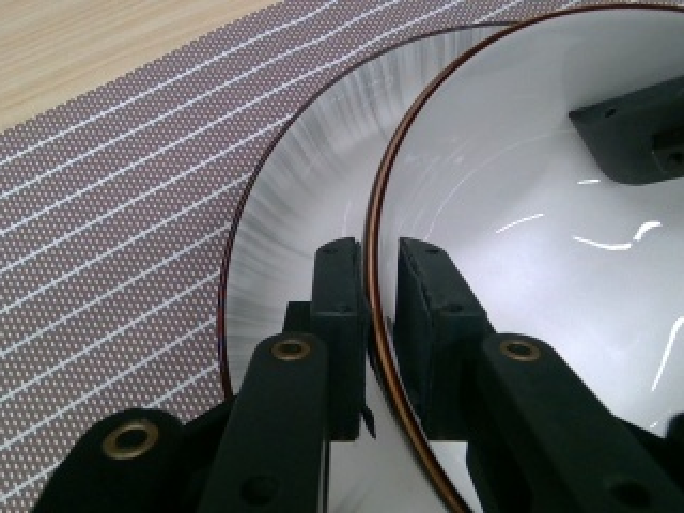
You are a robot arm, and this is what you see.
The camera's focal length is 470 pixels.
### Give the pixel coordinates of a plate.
302,212

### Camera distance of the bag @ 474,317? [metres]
I can't tell, because I don't see any bag.

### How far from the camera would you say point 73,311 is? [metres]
About 0.147 meters from the camera.

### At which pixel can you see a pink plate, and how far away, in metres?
I can't find the pink plate in this picture.

